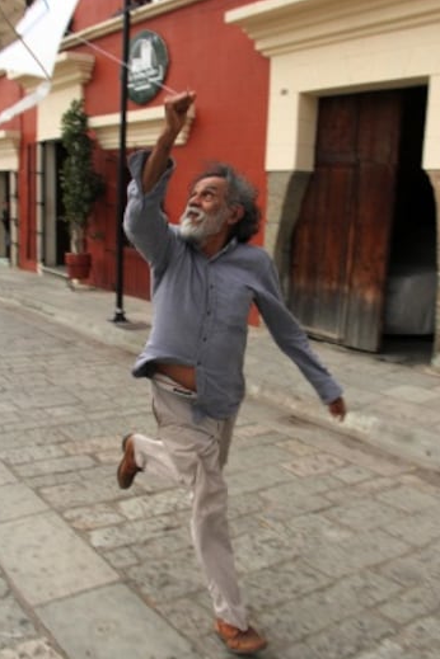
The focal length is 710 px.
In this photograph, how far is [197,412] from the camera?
8.98 feet

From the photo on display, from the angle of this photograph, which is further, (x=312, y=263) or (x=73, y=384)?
(x=312, y=263)

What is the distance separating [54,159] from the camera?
14344 millimetres

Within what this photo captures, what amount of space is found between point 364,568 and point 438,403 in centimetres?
282

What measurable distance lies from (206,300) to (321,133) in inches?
234

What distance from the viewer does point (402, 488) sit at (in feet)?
14.6

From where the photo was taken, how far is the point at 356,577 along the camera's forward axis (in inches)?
129

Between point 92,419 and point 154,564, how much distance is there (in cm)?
242

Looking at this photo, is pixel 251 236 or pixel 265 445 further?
pixel 265 445

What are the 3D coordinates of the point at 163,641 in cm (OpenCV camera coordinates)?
(-22, 120, 273)

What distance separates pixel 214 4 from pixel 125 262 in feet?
14.0

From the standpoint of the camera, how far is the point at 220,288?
274 centimetres

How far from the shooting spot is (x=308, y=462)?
15.8 feet

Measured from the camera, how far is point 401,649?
2.72m

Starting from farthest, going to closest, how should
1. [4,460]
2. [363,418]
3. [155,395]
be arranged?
[363,418] > [4,460] > [155,395]

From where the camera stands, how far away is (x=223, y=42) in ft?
30.3

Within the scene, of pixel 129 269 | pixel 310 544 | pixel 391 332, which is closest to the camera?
pixel 310 544

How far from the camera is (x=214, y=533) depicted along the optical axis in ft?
8.79

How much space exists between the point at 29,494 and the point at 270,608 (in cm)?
173

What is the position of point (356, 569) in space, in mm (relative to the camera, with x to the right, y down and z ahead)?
(649, 1141, 3349)

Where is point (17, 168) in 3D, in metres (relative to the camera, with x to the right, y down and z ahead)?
(-4.40, -3.50, 15.52)

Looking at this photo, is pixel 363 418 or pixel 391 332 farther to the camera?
pixel 391 332

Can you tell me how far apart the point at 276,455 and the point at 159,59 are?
24.3 ft
